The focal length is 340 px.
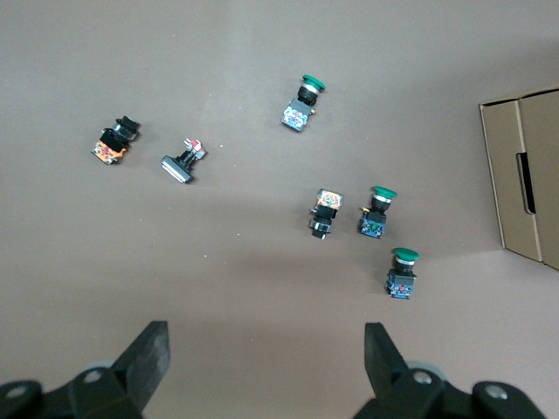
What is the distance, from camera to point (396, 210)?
0.549 m

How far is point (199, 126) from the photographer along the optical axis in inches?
20.76

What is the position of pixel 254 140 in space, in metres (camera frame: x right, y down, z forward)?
(-0.043, -0.111, 0.531)

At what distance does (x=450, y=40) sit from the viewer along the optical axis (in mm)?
506

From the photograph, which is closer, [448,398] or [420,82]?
[448,398]

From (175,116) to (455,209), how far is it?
47.2 cm

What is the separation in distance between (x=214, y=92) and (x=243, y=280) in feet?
1.007

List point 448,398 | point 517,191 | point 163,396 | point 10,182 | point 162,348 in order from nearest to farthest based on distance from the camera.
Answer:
point 448,398, point 162,348, point 517,191, point 10,182, point 163,396

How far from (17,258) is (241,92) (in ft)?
1.531

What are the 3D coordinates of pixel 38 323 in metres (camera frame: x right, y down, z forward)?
(-0.423, 0.196, 0.583)

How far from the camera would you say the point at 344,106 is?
522 millimetres

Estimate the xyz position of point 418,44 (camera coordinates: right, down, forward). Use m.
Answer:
(0.207, -0.252, 0.507)

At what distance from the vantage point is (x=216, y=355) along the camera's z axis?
0.593 m

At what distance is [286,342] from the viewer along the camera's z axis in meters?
0.588

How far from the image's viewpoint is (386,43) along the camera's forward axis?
19.95 inches

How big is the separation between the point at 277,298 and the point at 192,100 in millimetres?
348

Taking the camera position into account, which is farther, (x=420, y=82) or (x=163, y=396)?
(x=163, y=396)

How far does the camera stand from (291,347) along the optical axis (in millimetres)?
590

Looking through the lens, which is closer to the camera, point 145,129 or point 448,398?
point 448,398

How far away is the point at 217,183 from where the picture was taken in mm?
542

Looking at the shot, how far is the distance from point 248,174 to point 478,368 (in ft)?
1.738

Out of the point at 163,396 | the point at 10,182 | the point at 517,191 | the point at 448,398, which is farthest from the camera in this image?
the point at 163,396

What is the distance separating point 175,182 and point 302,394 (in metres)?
0.433
